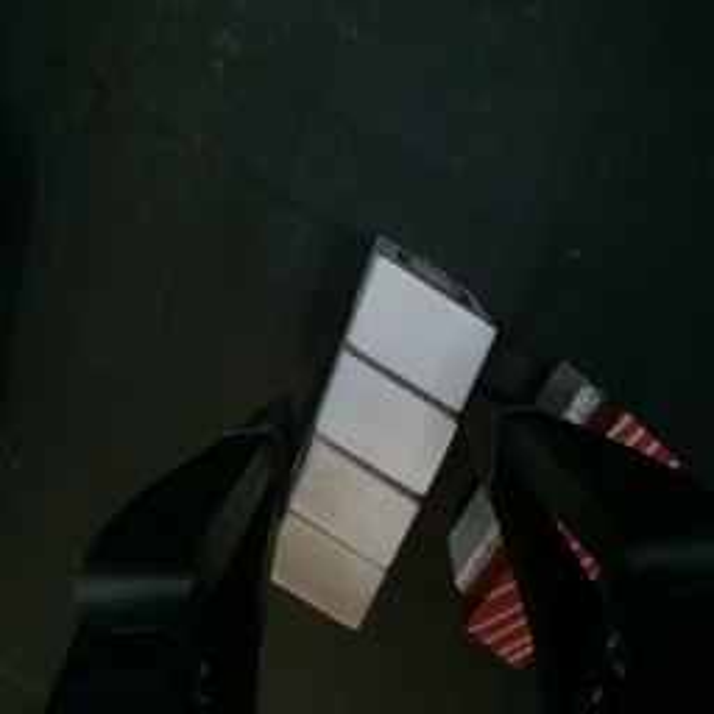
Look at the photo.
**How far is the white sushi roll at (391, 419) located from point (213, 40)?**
Roughly 10.9 cm in a straight line.

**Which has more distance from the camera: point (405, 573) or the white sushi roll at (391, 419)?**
Point (405, 573) is deeper.

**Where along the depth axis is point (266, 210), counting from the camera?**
Its depth is about 15.4 cm.

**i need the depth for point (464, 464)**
The camera is 17.5 cm from point (464, 464).

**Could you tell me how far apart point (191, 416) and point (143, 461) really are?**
About 2.8 cm.

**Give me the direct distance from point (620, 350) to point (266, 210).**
~13.3 cm

